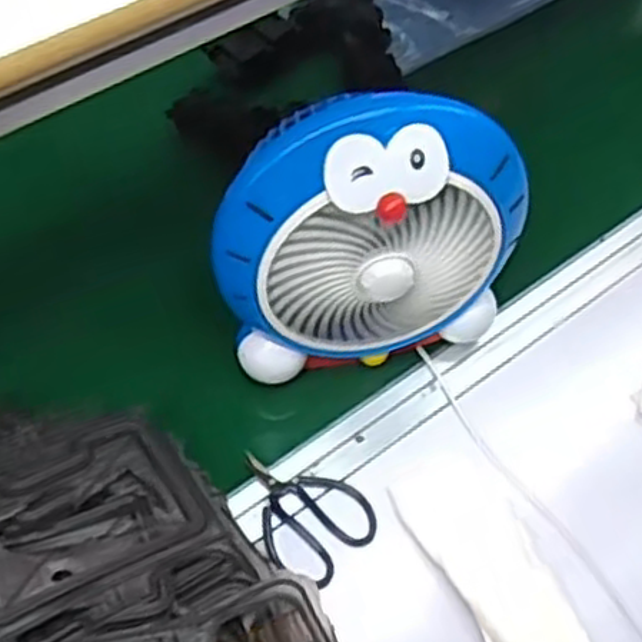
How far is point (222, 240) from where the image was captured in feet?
2.13

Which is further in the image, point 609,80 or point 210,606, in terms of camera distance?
point 609,80

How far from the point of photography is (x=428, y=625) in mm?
661

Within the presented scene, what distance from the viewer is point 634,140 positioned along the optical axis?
1.16m

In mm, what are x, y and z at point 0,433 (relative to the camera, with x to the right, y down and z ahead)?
(-231, 81, 679)

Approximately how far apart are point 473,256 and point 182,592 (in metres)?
0.32

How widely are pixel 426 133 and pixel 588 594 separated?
34.7 cm

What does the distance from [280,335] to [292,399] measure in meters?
0.12

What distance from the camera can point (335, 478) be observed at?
717mm

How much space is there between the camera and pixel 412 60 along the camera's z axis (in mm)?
975

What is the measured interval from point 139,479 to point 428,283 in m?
0.25

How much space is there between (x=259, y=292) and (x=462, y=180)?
0.533 feet

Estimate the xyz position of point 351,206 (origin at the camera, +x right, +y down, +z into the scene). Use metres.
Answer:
(0.020, -0.076, 0.616)

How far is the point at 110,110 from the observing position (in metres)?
0.90

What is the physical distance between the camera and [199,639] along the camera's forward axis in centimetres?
57.4

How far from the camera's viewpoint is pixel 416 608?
66.7cm

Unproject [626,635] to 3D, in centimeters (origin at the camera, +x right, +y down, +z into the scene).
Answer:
(21.5, 22.1, 65.7)

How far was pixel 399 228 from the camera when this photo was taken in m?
0.65

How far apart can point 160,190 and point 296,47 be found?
0.20 m

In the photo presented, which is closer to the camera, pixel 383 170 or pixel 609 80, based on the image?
pixel 383 170
